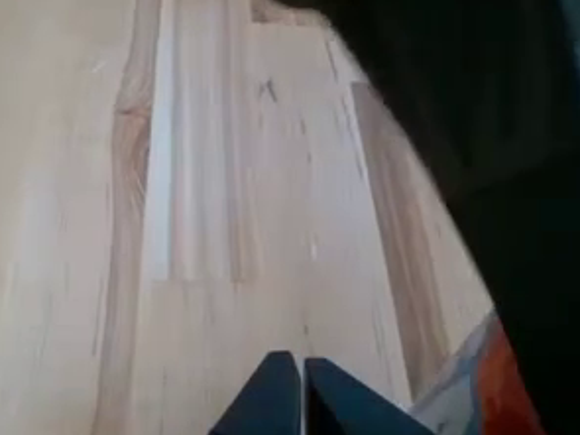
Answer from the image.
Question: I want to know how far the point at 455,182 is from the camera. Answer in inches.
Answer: ~3.2 in.

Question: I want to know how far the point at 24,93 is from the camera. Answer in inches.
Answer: ~10.4 in.

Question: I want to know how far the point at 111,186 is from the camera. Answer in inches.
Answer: ~9.4 in.

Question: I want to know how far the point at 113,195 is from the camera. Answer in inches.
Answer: ~9.3 in.

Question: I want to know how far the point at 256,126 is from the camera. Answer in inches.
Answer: ~10.7 in.

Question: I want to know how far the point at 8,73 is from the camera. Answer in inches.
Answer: ~10.6 in.

